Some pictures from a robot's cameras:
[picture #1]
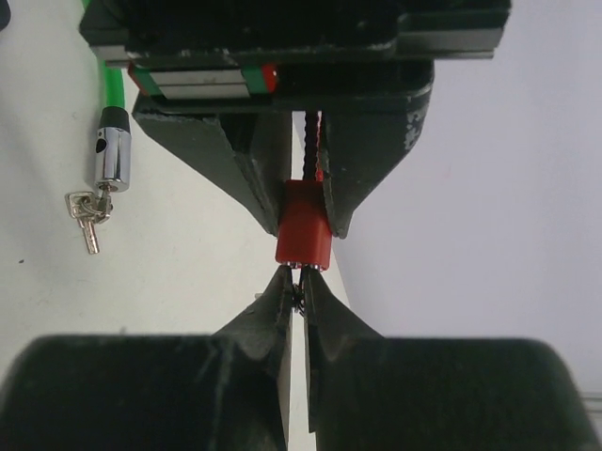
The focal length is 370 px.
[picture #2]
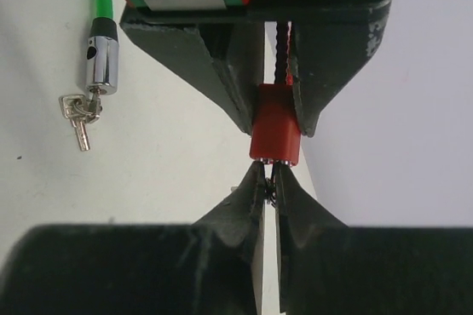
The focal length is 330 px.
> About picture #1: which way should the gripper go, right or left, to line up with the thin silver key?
left
